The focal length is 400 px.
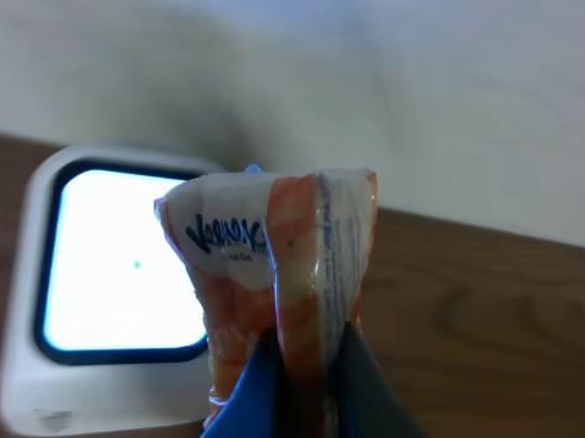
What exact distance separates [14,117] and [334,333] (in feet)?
0.831

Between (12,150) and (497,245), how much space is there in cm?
40.4

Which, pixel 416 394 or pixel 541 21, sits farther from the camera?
pixel 416 394

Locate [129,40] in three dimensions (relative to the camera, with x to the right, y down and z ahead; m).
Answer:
(-0.081, -0.089, 0.197)

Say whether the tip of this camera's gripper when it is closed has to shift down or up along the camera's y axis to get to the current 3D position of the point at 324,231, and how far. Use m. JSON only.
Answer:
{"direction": "up", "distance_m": 0.032}

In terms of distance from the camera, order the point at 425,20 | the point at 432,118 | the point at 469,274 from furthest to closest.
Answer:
the point at 469,274 > the point at 432,118 > the point at 425,20

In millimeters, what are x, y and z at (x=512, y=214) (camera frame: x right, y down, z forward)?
(204, -4, 359)

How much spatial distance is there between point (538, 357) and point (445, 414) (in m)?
0.118

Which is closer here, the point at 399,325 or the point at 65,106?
the point at 65,106

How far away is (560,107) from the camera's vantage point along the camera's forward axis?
0.794ft

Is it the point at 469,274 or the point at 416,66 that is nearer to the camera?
the point at 416,66

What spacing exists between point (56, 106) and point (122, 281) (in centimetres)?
13.1

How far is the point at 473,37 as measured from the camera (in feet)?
0.651

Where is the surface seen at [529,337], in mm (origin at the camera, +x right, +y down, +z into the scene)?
(206, 103, 337)

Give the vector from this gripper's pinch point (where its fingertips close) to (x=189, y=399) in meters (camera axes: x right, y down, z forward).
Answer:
(-0.046, 0.043, 0.074)

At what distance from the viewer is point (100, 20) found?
0.187 meters

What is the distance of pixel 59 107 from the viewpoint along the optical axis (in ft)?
0.767

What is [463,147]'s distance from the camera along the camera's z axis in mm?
274

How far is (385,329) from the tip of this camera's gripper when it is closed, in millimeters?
211

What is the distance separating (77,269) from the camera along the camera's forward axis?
0.533 ft

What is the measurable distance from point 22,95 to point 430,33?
0.740 ft

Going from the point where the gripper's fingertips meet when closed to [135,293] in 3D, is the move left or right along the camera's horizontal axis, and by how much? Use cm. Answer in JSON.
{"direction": "left", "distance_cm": 6.9}

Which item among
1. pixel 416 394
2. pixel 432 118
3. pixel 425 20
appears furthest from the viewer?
pixel 416 394

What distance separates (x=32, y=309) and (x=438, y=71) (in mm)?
225

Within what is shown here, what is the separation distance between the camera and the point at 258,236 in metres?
0.081

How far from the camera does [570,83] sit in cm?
22.6

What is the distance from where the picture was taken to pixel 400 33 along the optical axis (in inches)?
7.73
